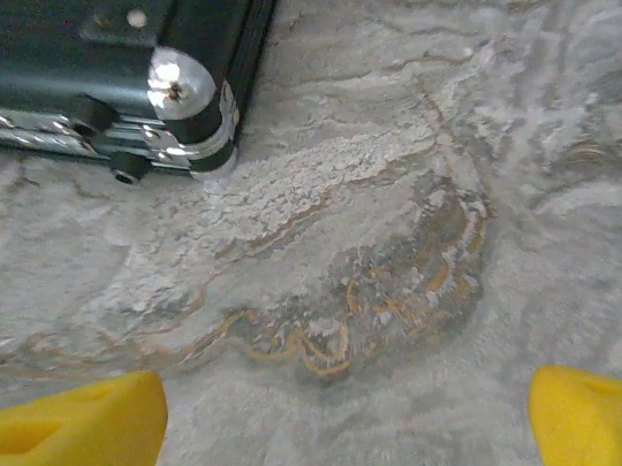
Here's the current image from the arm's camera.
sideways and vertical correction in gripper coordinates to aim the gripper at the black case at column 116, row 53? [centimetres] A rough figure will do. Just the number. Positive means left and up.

(7, 6)

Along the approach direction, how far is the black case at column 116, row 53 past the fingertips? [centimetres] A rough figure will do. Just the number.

8

